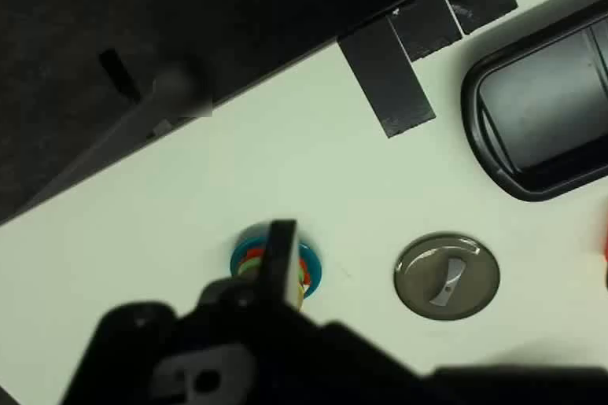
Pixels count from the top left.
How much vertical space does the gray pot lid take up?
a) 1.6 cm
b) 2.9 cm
a

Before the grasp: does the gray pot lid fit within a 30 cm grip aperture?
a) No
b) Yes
b

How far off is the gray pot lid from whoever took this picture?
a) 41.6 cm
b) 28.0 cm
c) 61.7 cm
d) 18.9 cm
c

